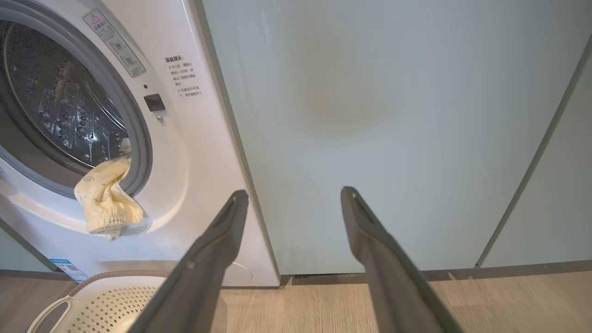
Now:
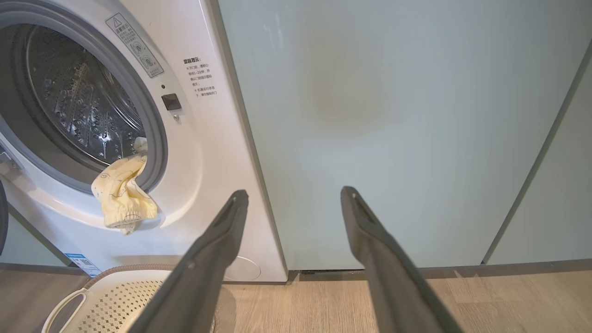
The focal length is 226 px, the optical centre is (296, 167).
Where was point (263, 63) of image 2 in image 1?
[250, 62]
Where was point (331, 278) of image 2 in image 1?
[324, 282]
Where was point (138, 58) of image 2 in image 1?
[118, 56]
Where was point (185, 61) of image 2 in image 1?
[167, 59]
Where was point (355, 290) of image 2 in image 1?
[349, 293]
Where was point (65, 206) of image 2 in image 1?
[48, 211]
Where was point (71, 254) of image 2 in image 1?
[56, 260]
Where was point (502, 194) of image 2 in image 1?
[497, 197]
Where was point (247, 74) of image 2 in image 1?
[233, 73]
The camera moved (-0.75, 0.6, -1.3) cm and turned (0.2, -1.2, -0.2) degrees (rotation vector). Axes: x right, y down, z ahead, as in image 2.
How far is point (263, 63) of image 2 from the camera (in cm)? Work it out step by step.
In image 1: (250, 62)
Lens distortion: small
Corrected for the turn = (250, 62) rotated by (-0.2, 1.2, 0.2) degrees = (255, 63)
Disparity in x = 255 − 263 = -8 px, too small to triangulate
Depth by eye ≈ 26.6 cm
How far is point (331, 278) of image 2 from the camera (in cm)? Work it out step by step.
In image 1: (324, 282)
Lens distortion: small
Corrected for the turn = (324, 282) rotated by (-0.2, 1.2, 0.2) degrees = (328, 283)
Disparity in y = 283 − 278 = 5 px, too small to triangulate
Depth by eye ≈ 57.1 cm
